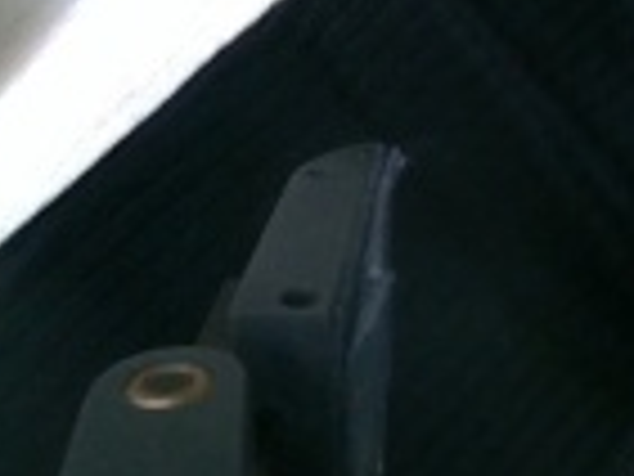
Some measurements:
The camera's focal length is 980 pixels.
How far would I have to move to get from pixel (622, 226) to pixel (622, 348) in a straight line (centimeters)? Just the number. 1.5
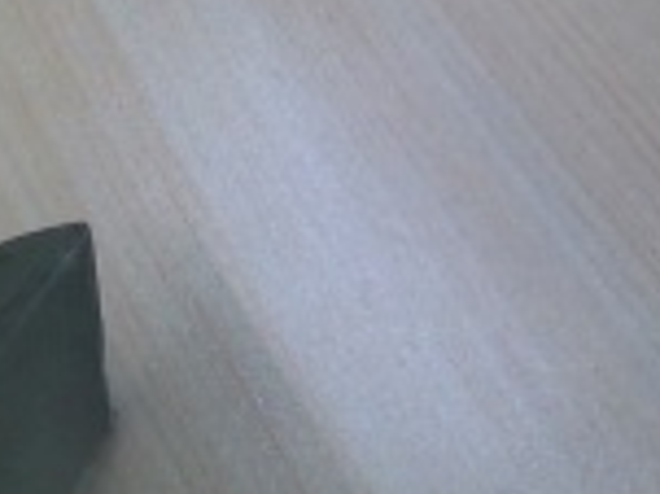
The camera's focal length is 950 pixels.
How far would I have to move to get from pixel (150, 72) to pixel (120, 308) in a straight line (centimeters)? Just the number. 3.4
